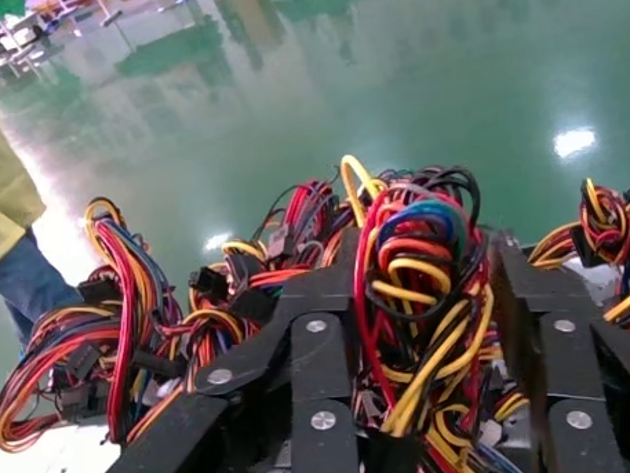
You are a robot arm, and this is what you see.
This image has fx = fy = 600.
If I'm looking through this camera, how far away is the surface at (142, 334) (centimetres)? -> 37.1 cm.
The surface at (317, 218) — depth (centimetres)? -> 35.9 cm.
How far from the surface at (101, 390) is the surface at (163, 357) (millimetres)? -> 69 mm.
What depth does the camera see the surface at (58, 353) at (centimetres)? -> 41.9 cm.
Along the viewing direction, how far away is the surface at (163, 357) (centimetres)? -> 37.2 cm.
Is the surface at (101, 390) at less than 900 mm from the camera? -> Yep.
